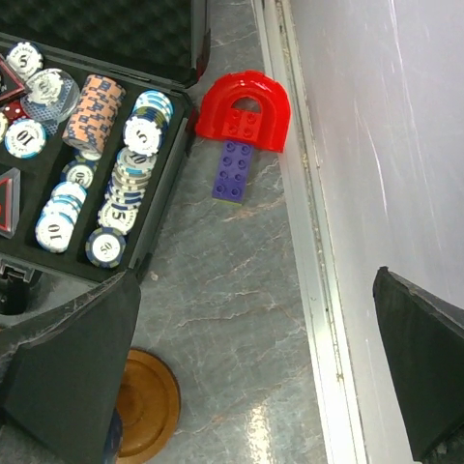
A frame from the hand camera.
[request] Tool tip moves 0.1 m along its heading. Still short of the round brown coaster seen at (149, 389) afterwards?
[reply] No.
[request] Compared with the jaws, is the round brown coaster seen at (149, 389) on the left or the right?
[reply] My answer: left.
[request] How much left-right adjustment before the fingers are lined up with the purple brick seen at (237, 152)?
[reply] Around 0.022 m left.
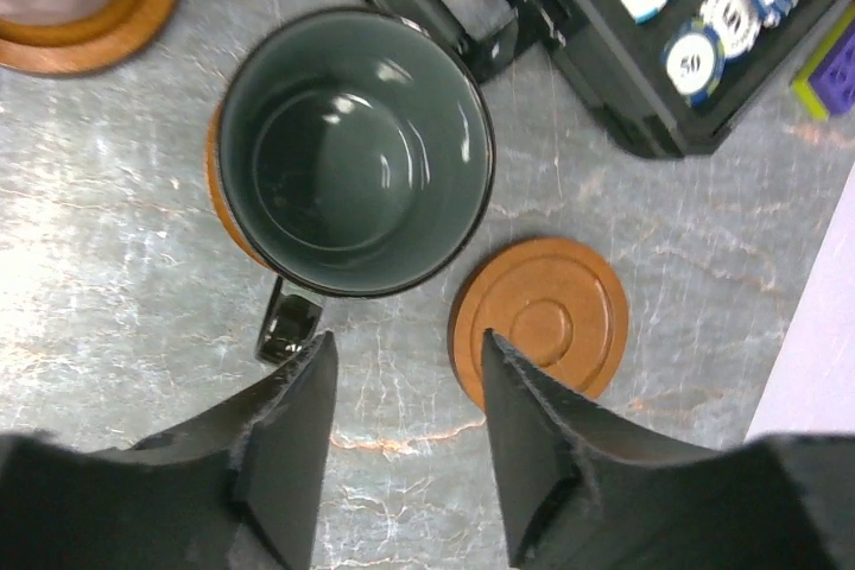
[request] Tool tip moves 0.06 m along its heading. Still short of the orange-brown coaster seen at (544, 296) afterwards?
[reply] Yes.
[request] Compared with the jaws, is the orange-brown coaster seen at (544, 296) on the left or the right?
[reply] My answer: right.
[request] How much left-right adjustment before the fingers are lined up with the green cup?
[reply] Around 0.026 m left.
